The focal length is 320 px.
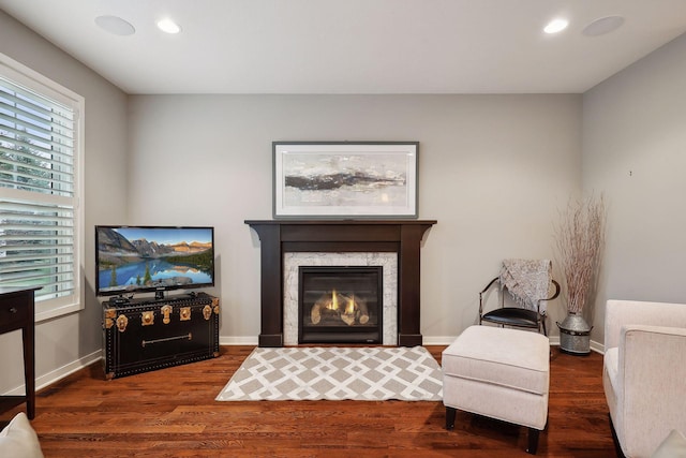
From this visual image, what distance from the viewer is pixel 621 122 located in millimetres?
2932

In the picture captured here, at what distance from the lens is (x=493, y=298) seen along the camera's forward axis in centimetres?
342

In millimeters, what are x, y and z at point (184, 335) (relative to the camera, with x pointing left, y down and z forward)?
(1429, 959, 2889)

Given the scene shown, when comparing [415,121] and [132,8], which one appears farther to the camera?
[415,121]

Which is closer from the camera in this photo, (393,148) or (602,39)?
(602,39)

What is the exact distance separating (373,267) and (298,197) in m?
1.08

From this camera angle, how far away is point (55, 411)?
2139mm

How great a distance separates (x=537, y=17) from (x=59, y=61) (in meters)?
3.63

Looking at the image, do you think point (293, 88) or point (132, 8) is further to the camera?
point (293, 88)

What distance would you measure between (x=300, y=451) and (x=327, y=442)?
0.52ft

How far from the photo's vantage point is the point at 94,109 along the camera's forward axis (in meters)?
2.95

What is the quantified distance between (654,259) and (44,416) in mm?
4658

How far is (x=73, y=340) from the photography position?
272 cm

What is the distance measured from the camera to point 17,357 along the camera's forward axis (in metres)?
2.29

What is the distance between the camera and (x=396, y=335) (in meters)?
3.35

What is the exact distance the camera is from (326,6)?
6.78 ft

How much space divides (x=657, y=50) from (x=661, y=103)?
43cm

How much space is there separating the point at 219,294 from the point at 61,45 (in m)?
2.48

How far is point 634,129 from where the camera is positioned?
281 cm

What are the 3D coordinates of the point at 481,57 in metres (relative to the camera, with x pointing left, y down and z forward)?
(-1.15, -1.42, 2.65)

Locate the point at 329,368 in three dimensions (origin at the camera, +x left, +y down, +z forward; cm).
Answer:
(12, 120, 276)
